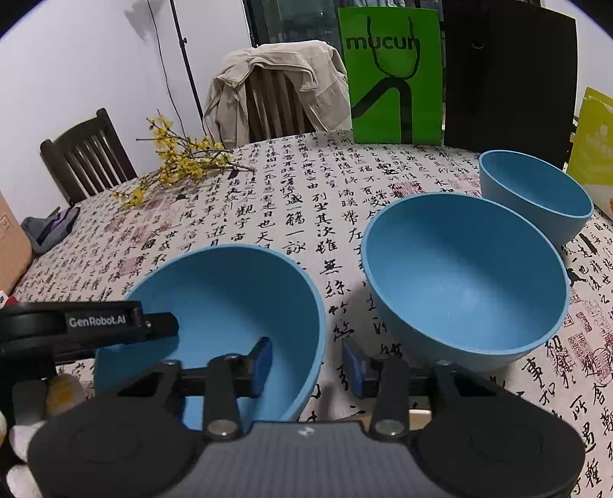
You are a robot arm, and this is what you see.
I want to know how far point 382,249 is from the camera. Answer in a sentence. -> Seen from the camera, point 382,249 lies at a depth of 8.4in.
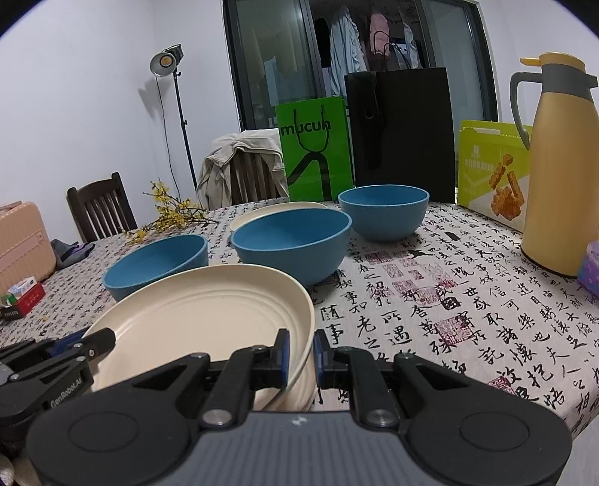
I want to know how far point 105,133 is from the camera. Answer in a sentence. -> Seen from the camera, point 105,133 lies at a depth of 44.3in.
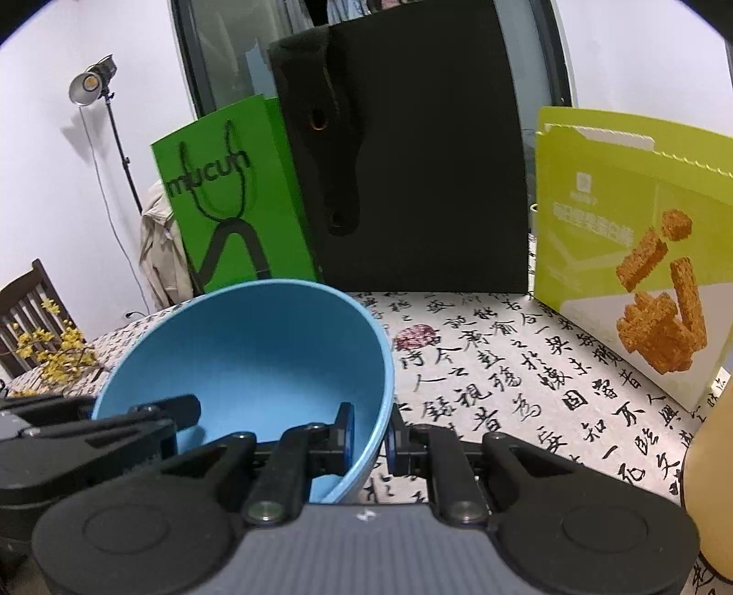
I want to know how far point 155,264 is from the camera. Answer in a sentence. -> Seen from the camera, point 155,264 lies at a depth of 42.5in.
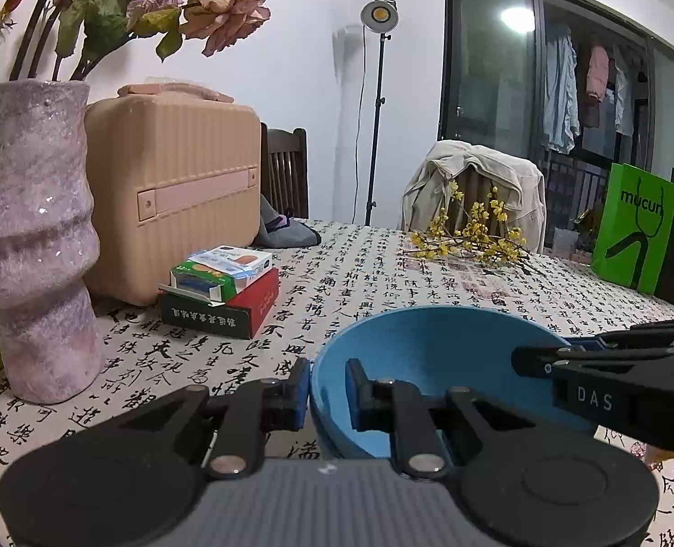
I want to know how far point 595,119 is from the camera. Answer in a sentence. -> Seen from the camera, point 595,119 lies at a depth of 99.8in.
